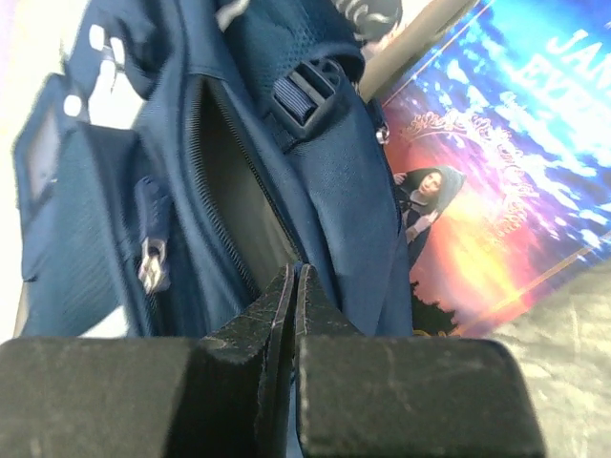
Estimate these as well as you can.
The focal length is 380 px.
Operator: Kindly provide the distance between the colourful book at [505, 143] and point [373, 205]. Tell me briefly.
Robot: The distance of the colourful book at [505, 143] from point [373, 205] is about 82 mm.
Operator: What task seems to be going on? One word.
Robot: Packing
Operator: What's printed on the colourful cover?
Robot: A person in dark clothing and lettering
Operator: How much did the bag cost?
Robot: I can't tell the bag's price from the photo.
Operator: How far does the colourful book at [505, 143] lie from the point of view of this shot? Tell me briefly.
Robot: The camera is separated from the colourful book at [505, 143] by 193 mm.
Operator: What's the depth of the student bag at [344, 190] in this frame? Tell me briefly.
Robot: Along the camera's viewing axis, the student bag at [344, 190] is 165 mm out.
